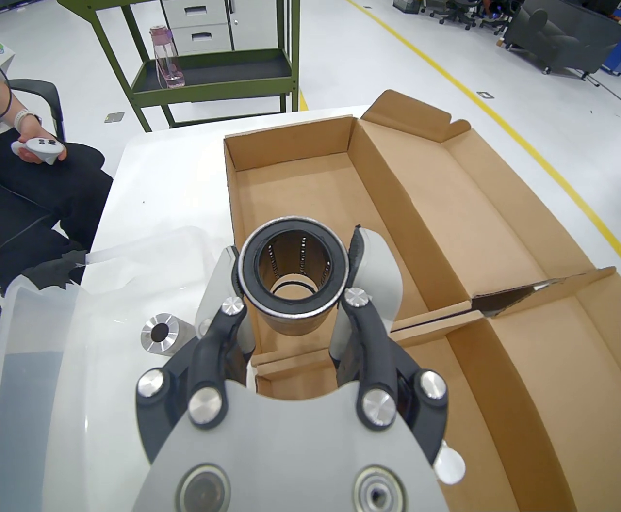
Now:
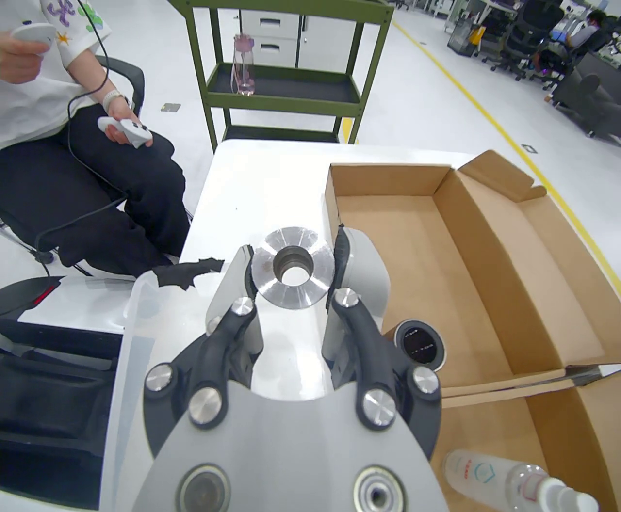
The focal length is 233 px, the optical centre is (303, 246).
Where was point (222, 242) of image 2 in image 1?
[128, 238]
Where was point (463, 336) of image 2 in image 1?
hidden
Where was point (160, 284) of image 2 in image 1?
[37, 286]
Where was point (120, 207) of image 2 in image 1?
[56, 227]
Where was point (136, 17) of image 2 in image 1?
[69, 33]
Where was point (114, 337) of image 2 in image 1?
hidden
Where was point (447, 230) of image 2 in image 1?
[362, 183]
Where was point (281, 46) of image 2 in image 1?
[212, 33]
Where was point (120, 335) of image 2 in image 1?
hidden
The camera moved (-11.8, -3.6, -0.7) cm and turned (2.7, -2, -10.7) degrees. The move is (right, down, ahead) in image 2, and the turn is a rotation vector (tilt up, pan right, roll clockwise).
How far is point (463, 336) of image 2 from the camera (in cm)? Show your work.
Same point in image 1: hidden, so can't triangulate
Depth by eye ≈ 28.5 cm
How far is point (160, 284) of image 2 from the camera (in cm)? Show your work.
Same point in image 1: (37, 286)
Lens distortion: too large to triangulate
Depth by eye ≈ 22.7 cm
